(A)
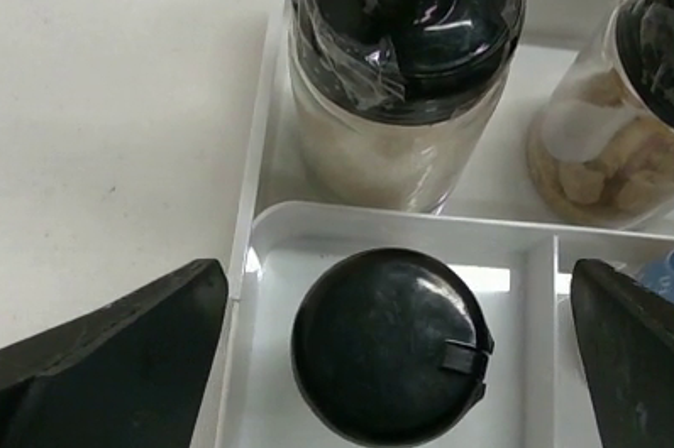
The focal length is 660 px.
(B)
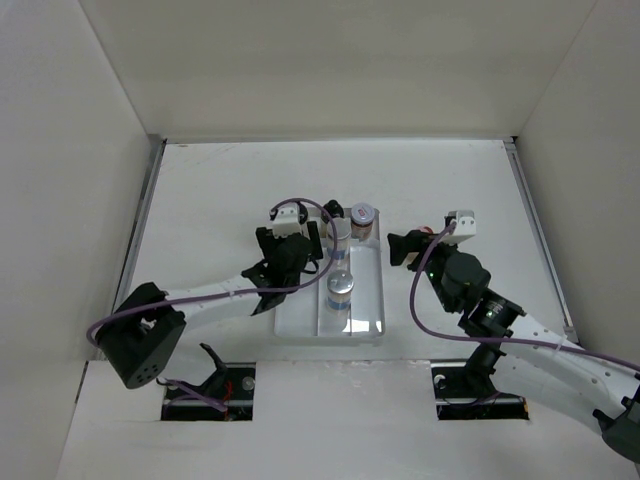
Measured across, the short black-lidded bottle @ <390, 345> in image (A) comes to 41 mm.
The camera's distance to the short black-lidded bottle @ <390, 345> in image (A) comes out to 134 mm.
